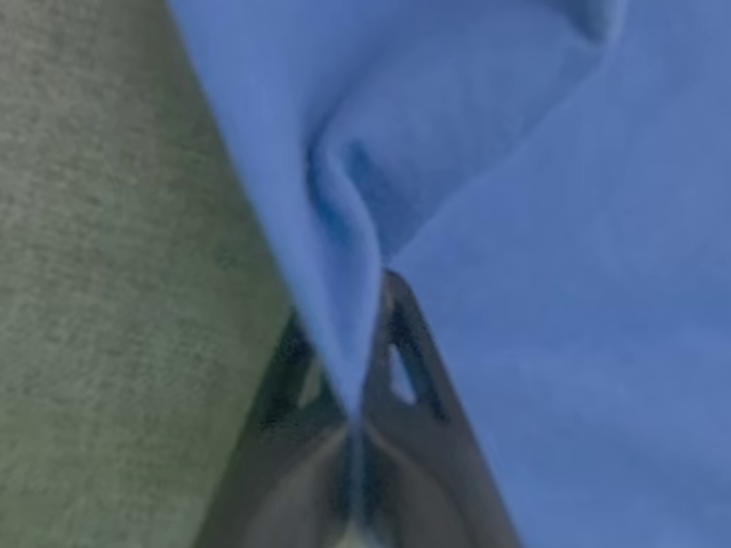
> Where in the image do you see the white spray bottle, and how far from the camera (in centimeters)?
not in this picture
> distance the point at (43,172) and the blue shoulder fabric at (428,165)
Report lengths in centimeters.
4.6
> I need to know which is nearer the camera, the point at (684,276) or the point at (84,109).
point at (84,109)
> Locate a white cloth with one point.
not in view
